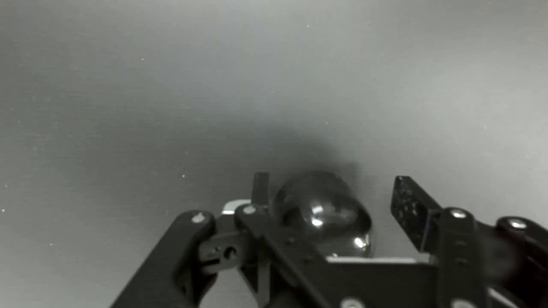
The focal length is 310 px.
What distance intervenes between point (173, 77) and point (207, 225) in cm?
10.2

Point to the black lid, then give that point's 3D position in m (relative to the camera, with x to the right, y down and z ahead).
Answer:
(321,214), at (0.023, 0.030, 0.158)

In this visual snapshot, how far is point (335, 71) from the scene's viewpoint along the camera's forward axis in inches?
7.05

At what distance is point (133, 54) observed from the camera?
173 millimetres

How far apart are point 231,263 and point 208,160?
0.084 m

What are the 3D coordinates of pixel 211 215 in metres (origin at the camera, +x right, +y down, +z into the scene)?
(-0.024, 0.022, 0.115)

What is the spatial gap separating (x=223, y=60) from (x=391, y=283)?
139 mm

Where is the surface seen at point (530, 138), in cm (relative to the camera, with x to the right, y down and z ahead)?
(15.6, -1.1, 19.3)

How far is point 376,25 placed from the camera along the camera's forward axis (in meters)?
0.174

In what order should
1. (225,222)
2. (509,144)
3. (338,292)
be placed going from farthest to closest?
(509,144) > (225,222) > (338,292)

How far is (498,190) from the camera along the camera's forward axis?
200 mm

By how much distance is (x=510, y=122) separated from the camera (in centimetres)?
19.0

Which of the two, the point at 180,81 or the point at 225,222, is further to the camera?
the point at 180,81

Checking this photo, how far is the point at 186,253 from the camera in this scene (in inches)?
3.73

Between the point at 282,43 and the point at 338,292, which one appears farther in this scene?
the point at 282,43

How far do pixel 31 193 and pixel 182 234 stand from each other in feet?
0.476

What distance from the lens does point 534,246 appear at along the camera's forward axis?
102 millimetres

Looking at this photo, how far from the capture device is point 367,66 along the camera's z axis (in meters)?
0.179
